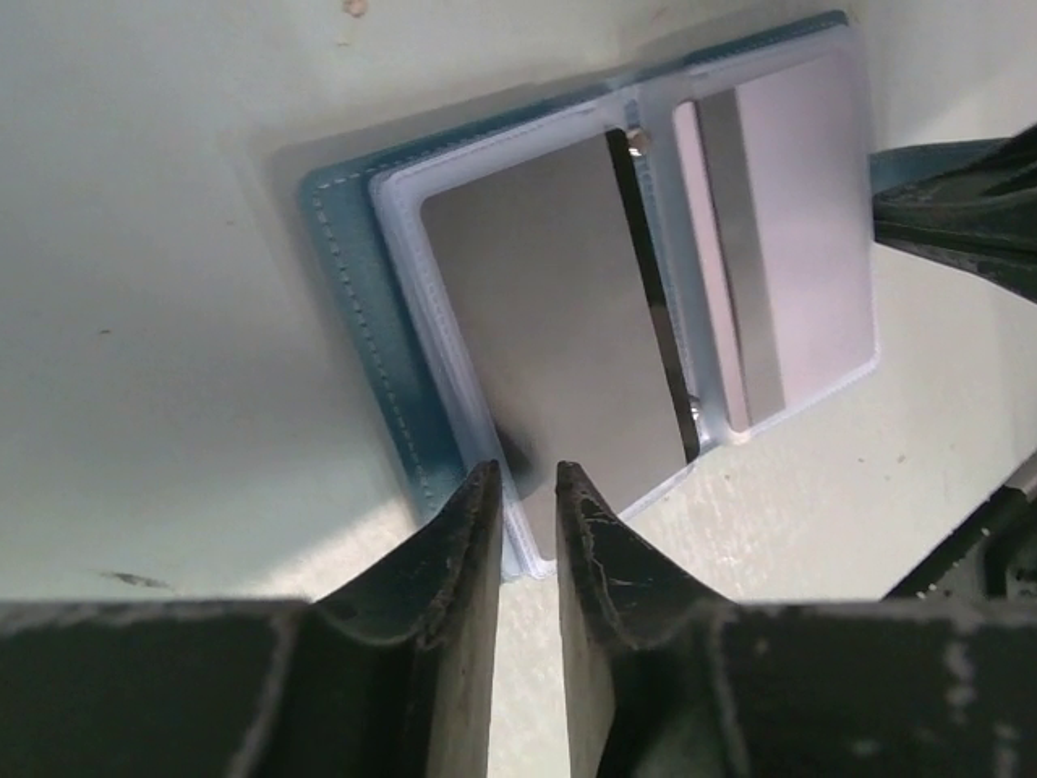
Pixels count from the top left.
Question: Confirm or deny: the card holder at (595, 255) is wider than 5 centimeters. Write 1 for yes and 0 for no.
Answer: 1

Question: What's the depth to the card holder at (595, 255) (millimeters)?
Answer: 158

